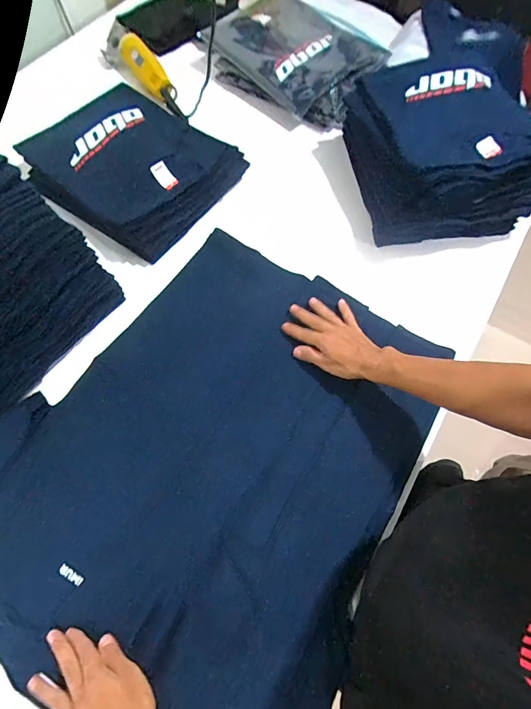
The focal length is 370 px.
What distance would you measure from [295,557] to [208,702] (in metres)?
0.200

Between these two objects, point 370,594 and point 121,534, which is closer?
point 370,594

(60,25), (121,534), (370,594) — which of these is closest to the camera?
(370,594)

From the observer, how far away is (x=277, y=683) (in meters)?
0.443

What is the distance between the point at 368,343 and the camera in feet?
1.950

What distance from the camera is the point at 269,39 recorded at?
2.941ft

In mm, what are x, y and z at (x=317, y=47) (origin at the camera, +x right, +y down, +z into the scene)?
(118, -692, 903)

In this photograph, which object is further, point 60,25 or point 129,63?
point 60,25

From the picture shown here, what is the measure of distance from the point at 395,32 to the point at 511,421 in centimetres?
135.0

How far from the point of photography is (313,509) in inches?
21.13

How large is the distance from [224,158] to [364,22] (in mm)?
880

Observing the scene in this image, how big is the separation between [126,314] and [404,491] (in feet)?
1.816

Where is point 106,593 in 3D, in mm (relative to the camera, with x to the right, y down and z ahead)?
(-217, 329, 478)

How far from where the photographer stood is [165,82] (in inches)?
34.62

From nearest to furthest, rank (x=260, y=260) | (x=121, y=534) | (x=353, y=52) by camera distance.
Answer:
(x=121, y=534), (x=260, y=260), (x=353, y=52)

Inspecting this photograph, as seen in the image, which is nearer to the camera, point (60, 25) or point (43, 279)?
point (43, 279)

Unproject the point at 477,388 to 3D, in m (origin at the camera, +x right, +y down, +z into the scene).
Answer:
(0.260, 0.044, 0.449)

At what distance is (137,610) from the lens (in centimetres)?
47.4

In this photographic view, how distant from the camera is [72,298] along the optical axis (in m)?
0.611

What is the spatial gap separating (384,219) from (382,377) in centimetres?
63.2

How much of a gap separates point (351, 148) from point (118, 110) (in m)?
0.499

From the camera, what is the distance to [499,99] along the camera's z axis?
0.730 metres

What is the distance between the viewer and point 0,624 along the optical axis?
0.450m
